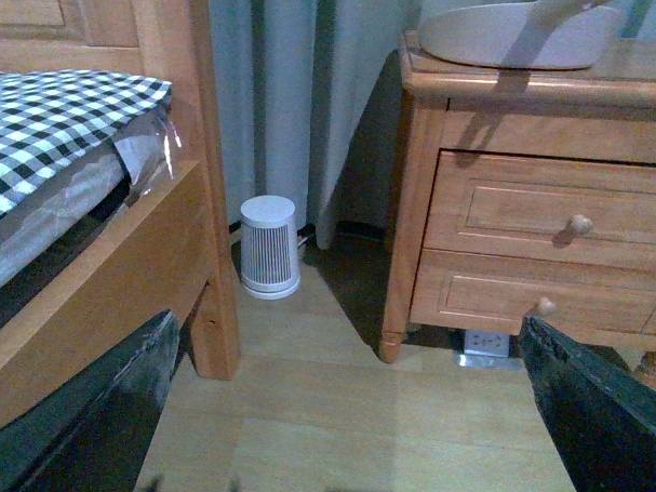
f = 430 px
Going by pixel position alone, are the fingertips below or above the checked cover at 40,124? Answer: The fingertips appear below the checked cover at 40,124 in the image.
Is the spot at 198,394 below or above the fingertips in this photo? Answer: The spot at 198,394 appears below the fingertips in the photo.
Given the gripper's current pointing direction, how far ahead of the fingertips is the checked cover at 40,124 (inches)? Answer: 8.9 in ahead.
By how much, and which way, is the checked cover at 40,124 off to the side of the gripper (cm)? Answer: 19.9 cm left.
